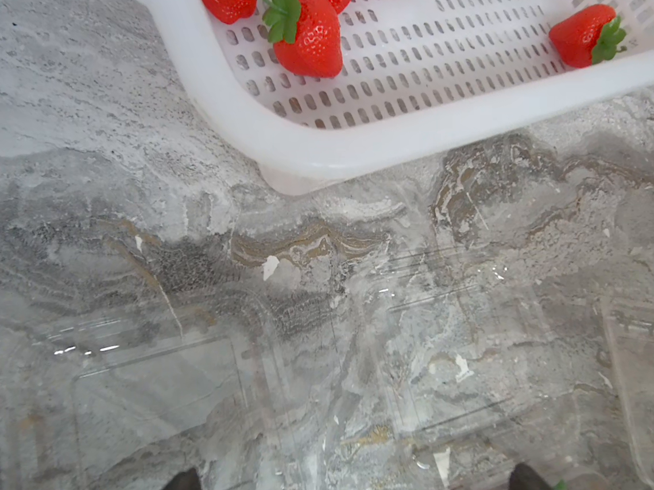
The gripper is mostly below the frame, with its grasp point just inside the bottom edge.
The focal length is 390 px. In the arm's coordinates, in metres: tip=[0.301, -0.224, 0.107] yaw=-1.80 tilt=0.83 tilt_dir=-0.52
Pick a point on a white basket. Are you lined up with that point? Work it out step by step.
White basket: pixel (453, 74)
Spot straight below the gripper: (295, 444)
Error right in the picture: about 0.094 m
Error up in the picture: about 0.213 m
Picture right, in the arm's axes = (cos(yaw), sin(yaw)) = (cos(-1.80), sin(-1.80)) = (-0.227, -0.974)
Picture up, in the arm's axes = (-sin(yaw), cos(yaw)) = (0.974, -0.227)
Move = error right * picture right + error up * picture up = 0.094 * (-0.227, -0.974) + 0.213 * (0.974, -0.227) = (0.186, -0.140) m
New position = tip + move = (0.301, -0.224) + (0.186, -0.140) = (0.487, -0.364) m
Distance to move = sqrt(0.186^2 + (-0.140)^2) = 0.233 m
Lined up (within 0.02 m)? 0.233 >= 0.02, so no
